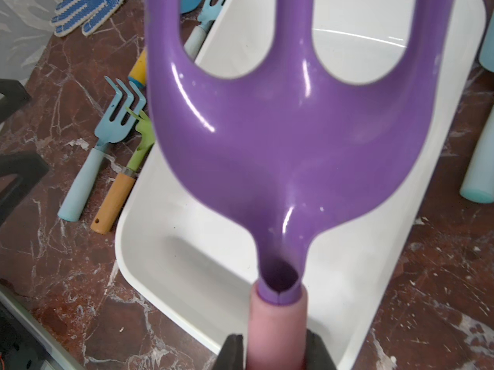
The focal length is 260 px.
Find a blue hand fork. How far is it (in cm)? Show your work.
Location: (114, 127)
Edge pixels: (79, 218), (125, 84)
Size in pixels = sqrt((125 - 79)^2 + (218 - 84)^2) = 142 px
Actual size ≈ 20.2 cm
Distance from the camera = focal length * actual size / size in pixels = 260 * 20.2 / 142 = 37.0 cm
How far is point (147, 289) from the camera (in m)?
0.24
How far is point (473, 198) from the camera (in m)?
0.23
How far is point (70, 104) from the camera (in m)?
0.45
